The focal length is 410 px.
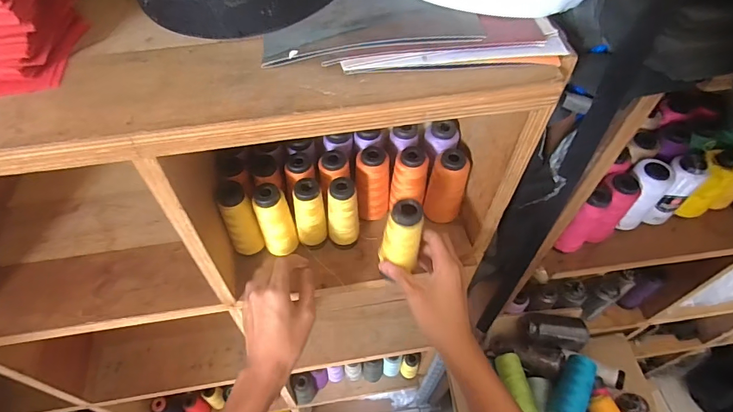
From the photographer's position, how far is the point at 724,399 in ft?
4.241

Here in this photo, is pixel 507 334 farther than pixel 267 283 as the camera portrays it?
Yes

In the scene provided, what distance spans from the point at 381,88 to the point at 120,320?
43.0 cm

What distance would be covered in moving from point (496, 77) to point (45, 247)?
601mm

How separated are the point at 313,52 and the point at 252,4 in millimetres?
62

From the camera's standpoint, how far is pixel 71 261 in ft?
1.756

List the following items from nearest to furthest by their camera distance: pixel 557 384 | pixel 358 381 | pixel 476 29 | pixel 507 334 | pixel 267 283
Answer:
pixel 476 29 → pixel 267 283 → pixel 557 384 → pixel 507 334 → pixel 358 381

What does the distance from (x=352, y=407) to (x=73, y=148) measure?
1264mm

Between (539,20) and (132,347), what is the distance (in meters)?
0.855

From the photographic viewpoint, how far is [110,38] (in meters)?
0.352

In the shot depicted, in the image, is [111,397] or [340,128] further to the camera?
[111,397]

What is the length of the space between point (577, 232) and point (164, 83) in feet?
1.765

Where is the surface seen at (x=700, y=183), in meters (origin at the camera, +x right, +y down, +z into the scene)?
(0.444, -0.030, 0.578)

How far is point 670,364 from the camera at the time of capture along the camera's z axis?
1368 mm

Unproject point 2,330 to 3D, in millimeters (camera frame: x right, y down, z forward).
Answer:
(-439, 150, 470)

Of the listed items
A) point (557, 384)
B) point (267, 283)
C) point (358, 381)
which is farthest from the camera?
point (358, 381)

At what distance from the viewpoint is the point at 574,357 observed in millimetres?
720

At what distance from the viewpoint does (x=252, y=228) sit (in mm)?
513

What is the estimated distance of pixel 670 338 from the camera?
1.152 metres

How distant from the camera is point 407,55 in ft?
1.064

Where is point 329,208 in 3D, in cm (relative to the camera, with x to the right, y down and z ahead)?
(-4.8, 0.3, 51.8)

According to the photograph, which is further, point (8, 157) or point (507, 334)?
point (507, 334)

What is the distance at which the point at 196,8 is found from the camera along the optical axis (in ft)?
1.084
